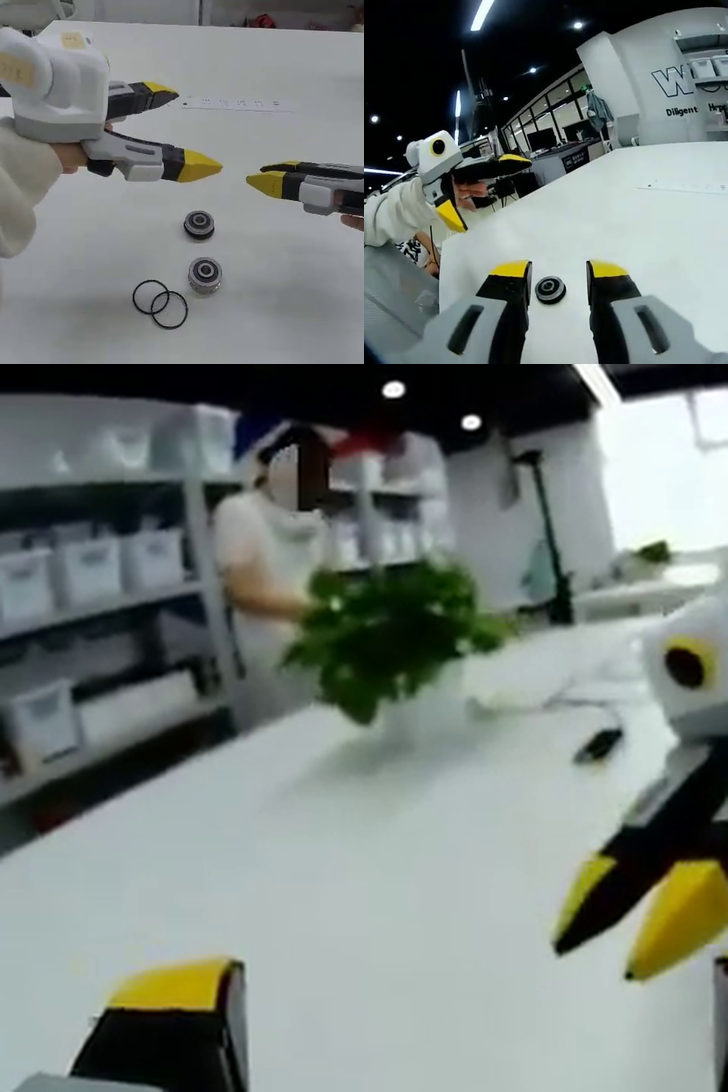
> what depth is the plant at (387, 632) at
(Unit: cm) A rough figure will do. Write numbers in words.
Seventy-seven centimetres.
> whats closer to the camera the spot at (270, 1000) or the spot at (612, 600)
The spot at (270, 1000).
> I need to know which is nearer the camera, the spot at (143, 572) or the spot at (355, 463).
The spot at (143, 572).
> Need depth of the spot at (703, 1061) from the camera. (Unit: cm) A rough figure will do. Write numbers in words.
Twenty centimetres.
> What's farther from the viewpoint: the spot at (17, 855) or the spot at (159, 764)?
The spot at (159, 764).
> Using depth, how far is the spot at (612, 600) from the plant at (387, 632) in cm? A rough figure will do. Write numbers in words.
Two hundred eighty-nine centimetres.
